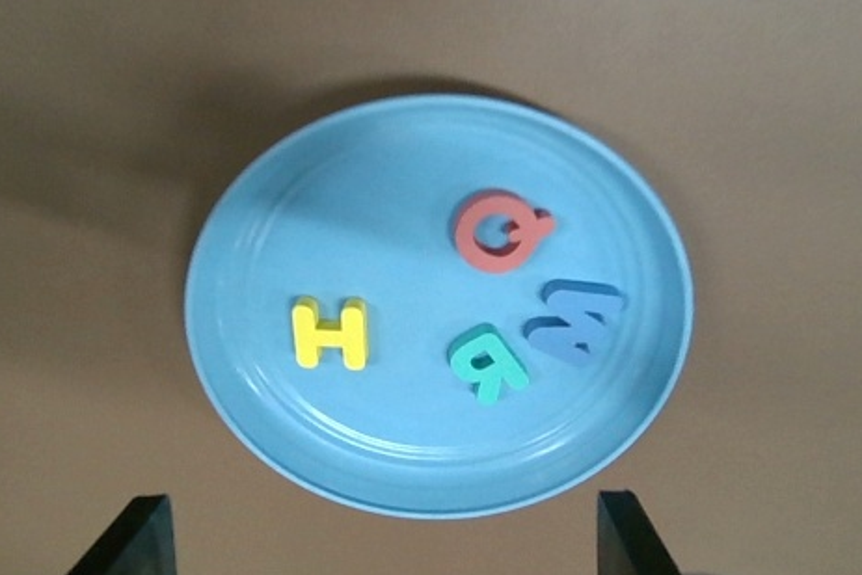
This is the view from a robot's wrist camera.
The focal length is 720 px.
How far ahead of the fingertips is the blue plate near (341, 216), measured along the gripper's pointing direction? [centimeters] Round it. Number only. 12
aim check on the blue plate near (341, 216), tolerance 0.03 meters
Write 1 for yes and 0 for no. 0
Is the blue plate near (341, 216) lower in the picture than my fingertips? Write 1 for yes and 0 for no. 0
